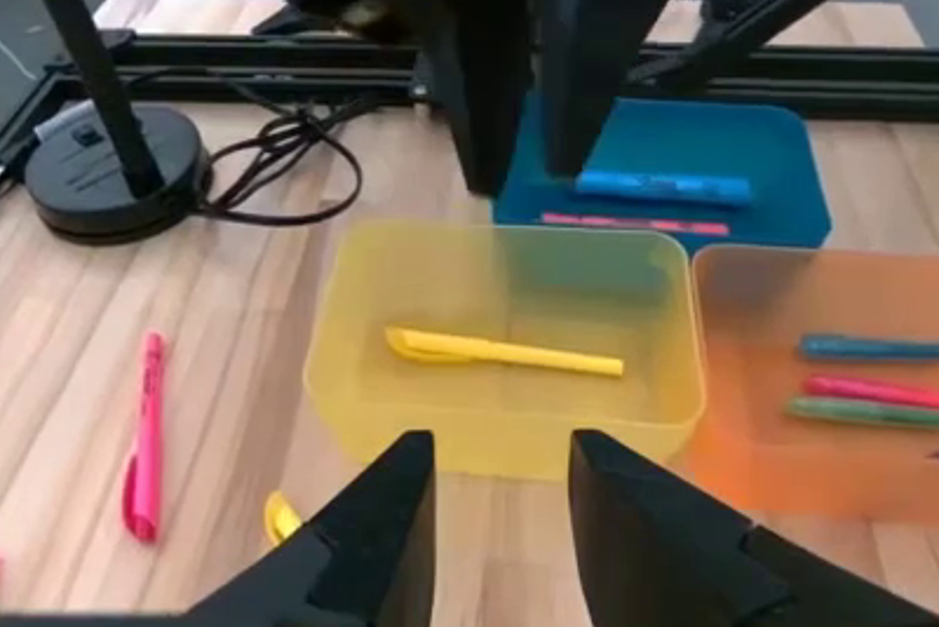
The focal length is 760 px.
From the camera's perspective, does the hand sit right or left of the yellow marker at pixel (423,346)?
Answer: Right
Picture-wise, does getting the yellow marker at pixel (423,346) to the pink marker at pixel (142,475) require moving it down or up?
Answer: Down
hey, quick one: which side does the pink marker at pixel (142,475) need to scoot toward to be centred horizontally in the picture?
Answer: Right
